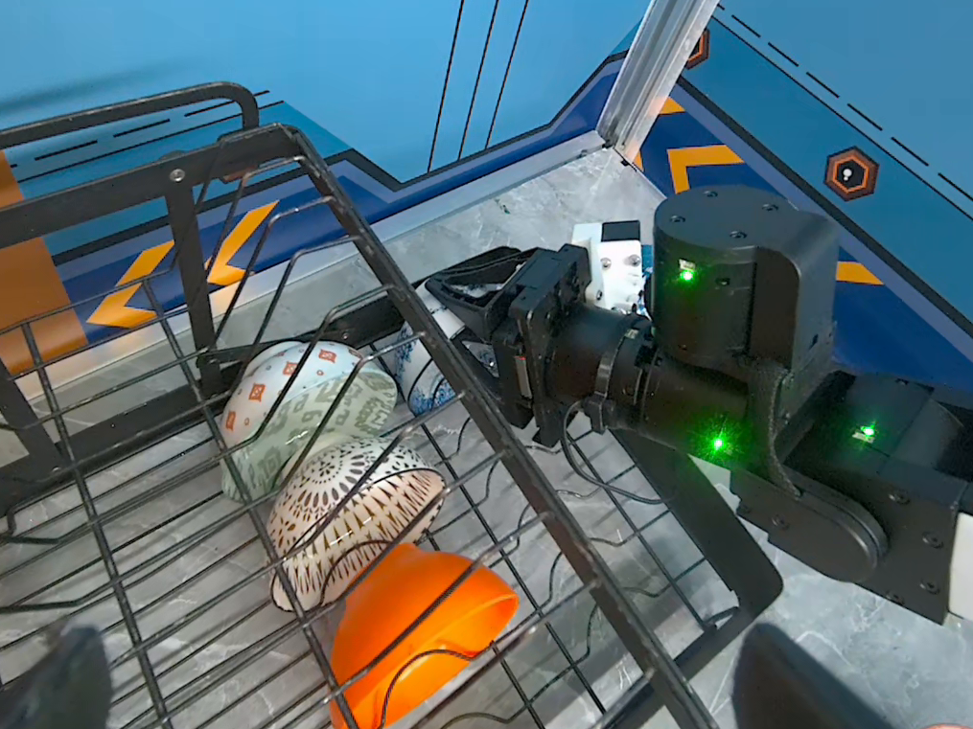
end effector lateral offset to the dark-lattice white bowl at (357, 518) = left 3.5 centimetres
lateral correction for the pale-green patterned bowl at (307, 408) = left
lateral gap to the plain orange bowl at (417, 628) = left 0.2 centimetres
